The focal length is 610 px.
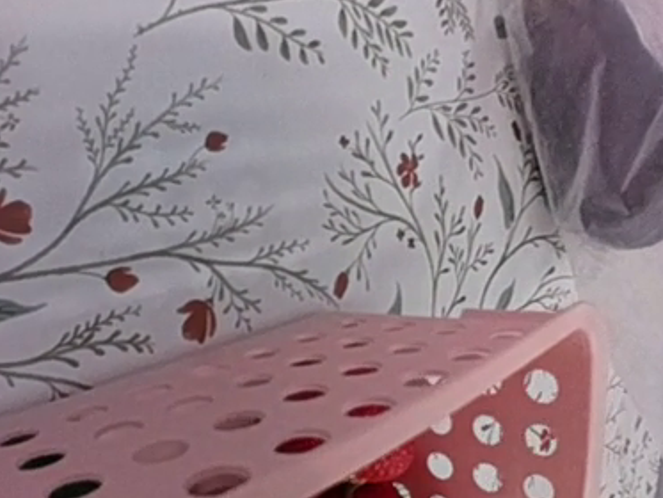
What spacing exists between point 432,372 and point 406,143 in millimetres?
129

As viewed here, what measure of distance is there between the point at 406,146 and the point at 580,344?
0.339 ft

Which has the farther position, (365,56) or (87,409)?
(365,56)

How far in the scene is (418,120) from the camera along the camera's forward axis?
0.707 ft

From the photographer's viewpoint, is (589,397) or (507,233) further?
(507,233)

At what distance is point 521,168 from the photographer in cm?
27.2

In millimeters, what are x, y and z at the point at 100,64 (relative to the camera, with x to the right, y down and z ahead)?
(-54, -44, 132)

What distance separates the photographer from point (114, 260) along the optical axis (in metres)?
0.136

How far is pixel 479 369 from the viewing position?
0.305ft

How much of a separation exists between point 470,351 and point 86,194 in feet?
0.297

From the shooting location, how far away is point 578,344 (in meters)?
0.131

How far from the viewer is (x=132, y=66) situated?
13.8 cm

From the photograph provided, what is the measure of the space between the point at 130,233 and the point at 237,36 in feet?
0.207

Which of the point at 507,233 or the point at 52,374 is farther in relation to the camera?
the point at 507,233

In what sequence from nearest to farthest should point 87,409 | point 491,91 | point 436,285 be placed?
point 87,409, point 436,285, point 491,91

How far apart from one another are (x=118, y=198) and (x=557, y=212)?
0.215 metres

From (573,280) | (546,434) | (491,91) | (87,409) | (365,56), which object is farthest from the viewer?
(573,280)

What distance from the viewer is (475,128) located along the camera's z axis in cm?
24.3

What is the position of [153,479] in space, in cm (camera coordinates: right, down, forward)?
(-2.3, 3.0, 7.3)

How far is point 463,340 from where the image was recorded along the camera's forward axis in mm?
112

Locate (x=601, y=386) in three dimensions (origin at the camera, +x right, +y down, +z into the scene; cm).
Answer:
(6.6, 3.2, 13.5)

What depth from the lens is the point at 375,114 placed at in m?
0.200

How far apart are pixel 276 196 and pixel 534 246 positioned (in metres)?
0.158
